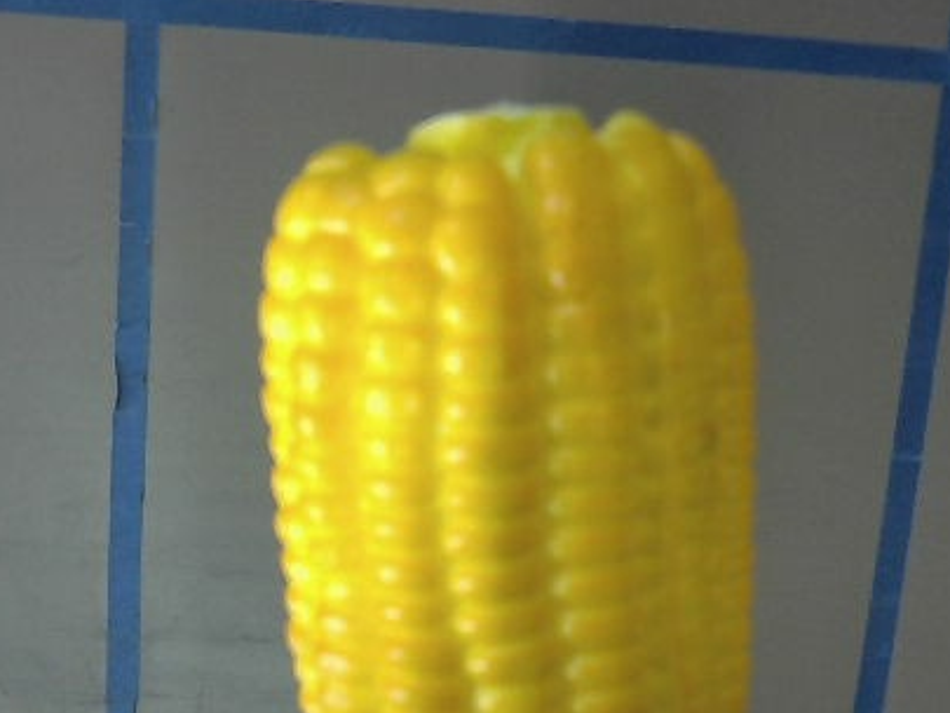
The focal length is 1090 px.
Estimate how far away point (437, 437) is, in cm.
9.4
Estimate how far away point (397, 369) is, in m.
0.09
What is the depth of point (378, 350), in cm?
9.4
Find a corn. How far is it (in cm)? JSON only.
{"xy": [507, 362], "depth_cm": 9.2}
